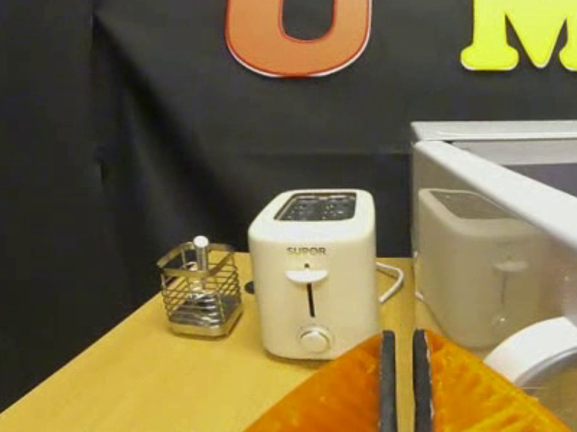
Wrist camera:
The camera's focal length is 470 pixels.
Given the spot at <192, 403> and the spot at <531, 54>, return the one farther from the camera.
The spot at <531, 54> is more distant.
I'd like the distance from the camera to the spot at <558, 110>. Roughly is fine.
70 centimetres or so.
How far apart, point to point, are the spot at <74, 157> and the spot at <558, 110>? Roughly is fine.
87 centimetres
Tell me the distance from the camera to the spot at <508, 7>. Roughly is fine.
It's about 68 centimetres away.
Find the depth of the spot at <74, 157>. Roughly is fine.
Roughly 75 centimetres from the viewpoint.
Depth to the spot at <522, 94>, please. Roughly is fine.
71 centimetres or so.
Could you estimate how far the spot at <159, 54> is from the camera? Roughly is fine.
I'd estimate 78 centimetres.
